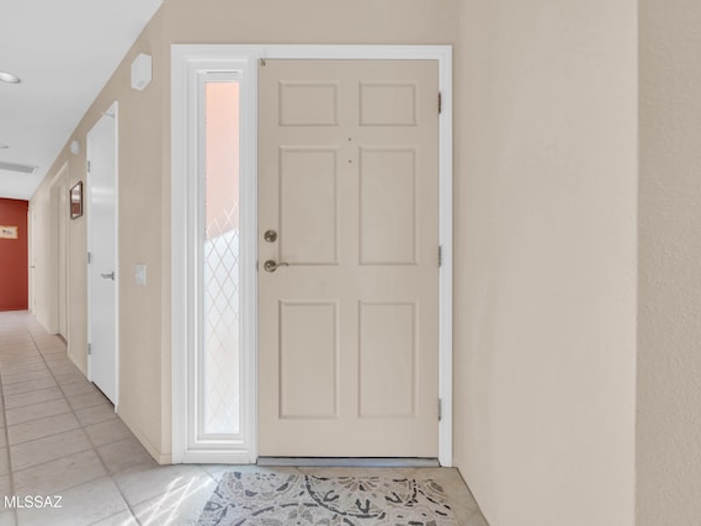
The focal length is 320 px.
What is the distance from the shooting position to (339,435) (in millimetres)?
1548

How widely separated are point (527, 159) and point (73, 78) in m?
3.00

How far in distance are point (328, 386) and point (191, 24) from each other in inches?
74.5

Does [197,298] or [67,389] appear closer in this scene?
[197,298]

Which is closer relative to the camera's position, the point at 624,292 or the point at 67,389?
the point at 624,292

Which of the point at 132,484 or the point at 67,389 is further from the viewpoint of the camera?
the point at 67,389

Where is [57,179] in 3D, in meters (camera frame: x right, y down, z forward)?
(-3.61, -1.03, 3.85)

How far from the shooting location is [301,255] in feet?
5.10

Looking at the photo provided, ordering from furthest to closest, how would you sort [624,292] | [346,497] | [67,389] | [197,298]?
[67,389]
[197,298]
[346,497]
[624,292]

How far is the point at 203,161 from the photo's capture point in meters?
1.58

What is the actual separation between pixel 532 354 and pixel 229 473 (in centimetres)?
142

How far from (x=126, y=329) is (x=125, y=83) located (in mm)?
1518

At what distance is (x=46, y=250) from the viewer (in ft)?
15.0

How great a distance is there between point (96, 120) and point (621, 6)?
10.4 feet

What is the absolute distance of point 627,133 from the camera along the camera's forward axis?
0.66 metres

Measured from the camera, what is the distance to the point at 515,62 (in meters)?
1.07

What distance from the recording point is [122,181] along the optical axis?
6.18 ft

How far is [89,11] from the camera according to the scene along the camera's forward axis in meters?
1.64

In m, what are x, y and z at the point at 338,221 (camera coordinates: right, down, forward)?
(-0.06, -0.21, 1.55)

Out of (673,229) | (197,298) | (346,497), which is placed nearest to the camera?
(673,229)

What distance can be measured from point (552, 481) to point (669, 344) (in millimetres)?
585

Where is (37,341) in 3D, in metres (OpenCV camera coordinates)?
(-3.81, 0.96, 3.81)

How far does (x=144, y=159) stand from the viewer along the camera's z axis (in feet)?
5.61
